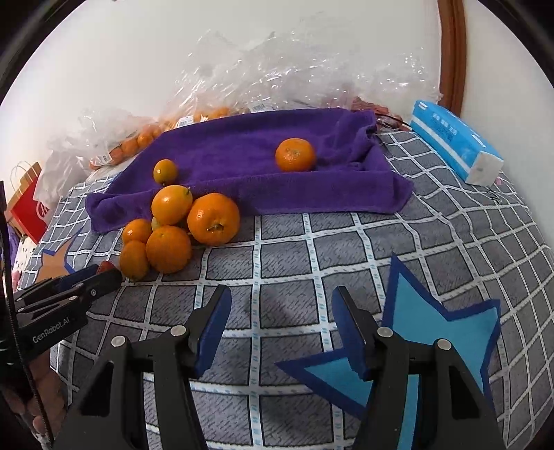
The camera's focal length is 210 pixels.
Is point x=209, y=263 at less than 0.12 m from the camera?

No

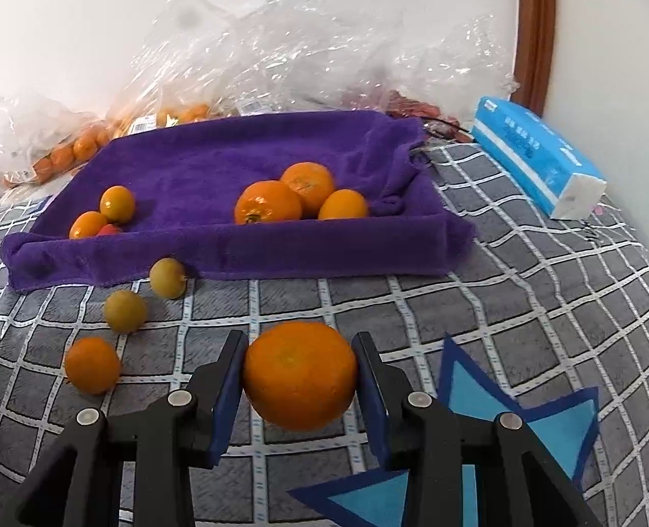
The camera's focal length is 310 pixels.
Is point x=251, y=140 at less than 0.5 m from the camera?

Yes

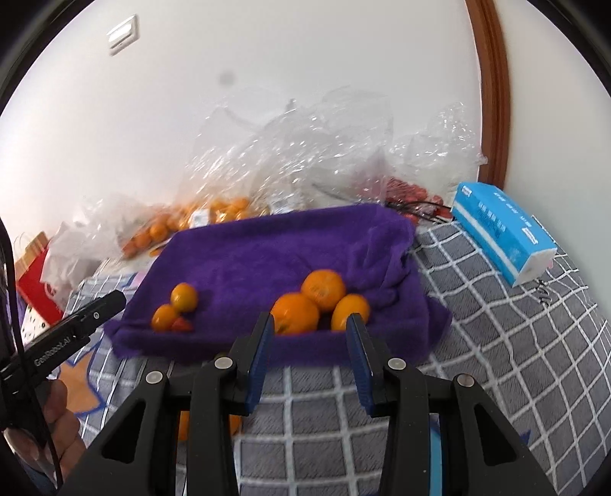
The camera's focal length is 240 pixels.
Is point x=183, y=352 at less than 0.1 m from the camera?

No

